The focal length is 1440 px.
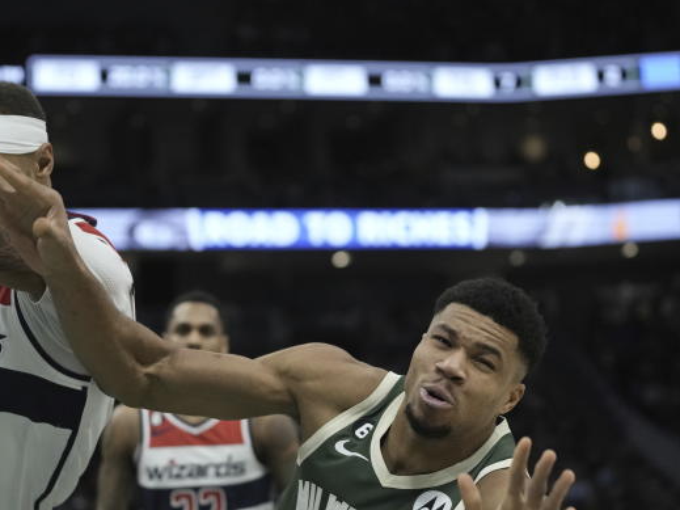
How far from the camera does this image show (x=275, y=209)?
2736 cm

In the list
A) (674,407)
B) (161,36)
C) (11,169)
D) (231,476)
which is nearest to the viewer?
(11,169)

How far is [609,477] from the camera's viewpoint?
926 inches

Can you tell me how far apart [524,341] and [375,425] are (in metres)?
0.49

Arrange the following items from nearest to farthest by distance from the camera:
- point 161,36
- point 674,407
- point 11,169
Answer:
point 11,169 < point 674,407 < point 161,36

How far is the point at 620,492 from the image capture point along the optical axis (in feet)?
75.0

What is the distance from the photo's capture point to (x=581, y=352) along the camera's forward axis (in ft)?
98.8

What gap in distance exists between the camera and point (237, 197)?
89.7ft

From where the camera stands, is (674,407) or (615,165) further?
(615,165)

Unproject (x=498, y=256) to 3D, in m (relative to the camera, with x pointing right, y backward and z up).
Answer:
(3.48, -31.70, -0.03)

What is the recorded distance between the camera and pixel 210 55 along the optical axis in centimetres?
2858

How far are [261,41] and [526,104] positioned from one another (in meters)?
5.67

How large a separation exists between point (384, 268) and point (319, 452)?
2860 cm

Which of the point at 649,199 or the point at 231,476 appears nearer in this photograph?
the point at 231,476

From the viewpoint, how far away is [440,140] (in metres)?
34.1

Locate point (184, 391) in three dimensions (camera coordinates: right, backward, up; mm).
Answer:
(-437, -4027, -381)

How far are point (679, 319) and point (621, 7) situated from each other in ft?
23.2

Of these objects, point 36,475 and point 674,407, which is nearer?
point 36,475

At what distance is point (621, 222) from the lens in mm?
28207

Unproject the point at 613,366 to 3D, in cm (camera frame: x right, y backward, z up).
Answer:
(547, -2884, -223)

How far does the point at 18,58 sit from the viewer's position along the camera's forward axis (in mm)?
29410

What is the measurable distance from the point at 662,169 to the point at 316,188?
28.2 feet

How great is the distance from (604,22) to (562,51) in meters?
1.98
